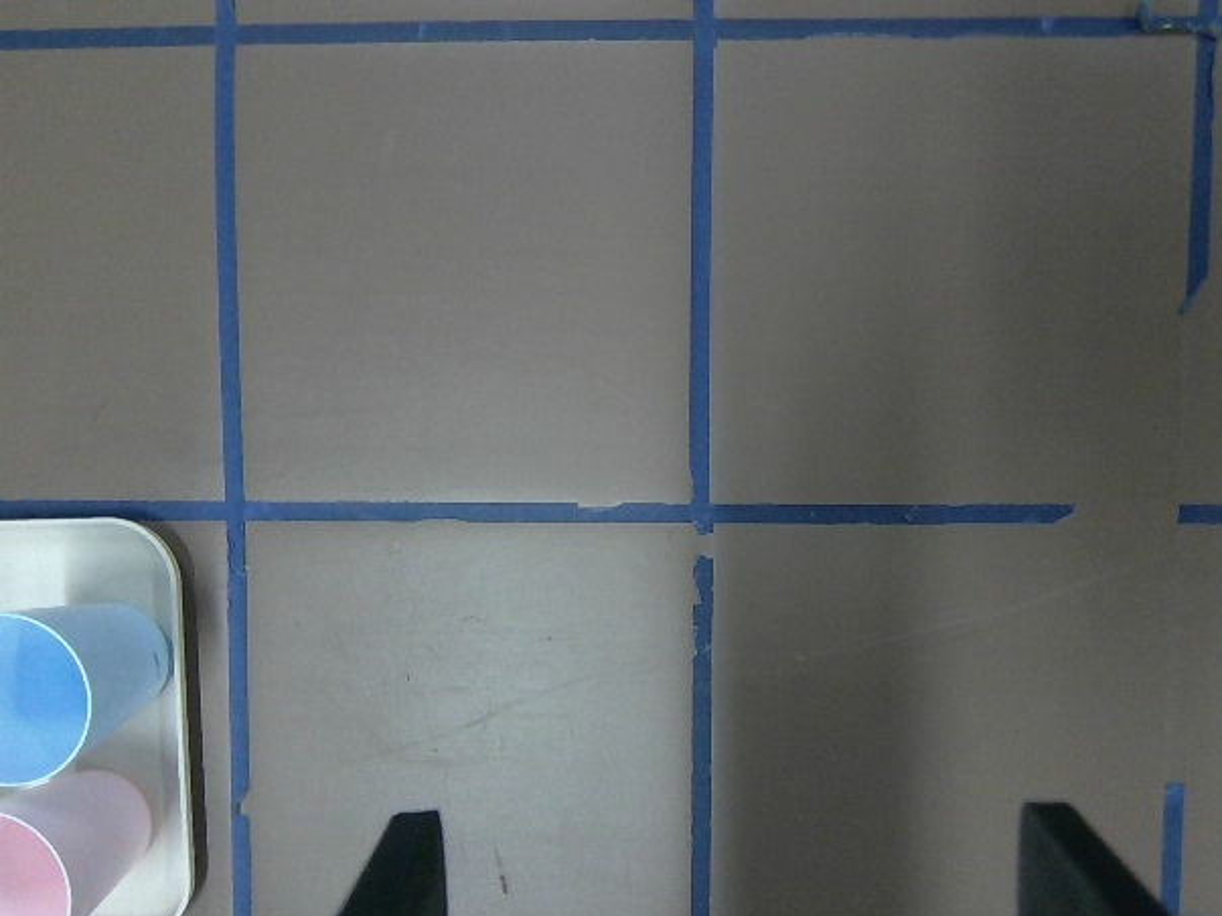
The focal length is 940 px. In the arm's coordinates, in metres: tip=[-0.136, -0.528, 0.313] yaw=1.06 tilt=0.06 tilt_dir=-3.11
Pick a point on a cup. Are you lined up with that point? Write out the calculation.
Cup: pixel (84, 667)
Where the gripper would land: (700, 570)
Error right in the image ≈ -0.274 m
Error up in the image ≈ -0.031 m
Image right, in the arm's axes = (cos(yaw), sin(yaw)) = (cos(1.06), sin(1.06)) = (0.489, 0.872)
Image up, in the arm's axes = (-sin(yaw), cos(yaw)) = (-0.872, 0.489)
Move = error right × image right + error up × image up = -0.274 × (0.489, 0.872) + (-0.031) × (-0.872, 0.489) = (-0.107, -0.254) m
Goal = tip + move = (-0.136, -0.528) + (-0.107, -0.254) = (-0.243, -0.782) m
Length of the move = √((-0.107)² + (-0.254)²) = 0.276 m
Lined up (within 0.02 m)? 0.276 ≥ 0.02, so no
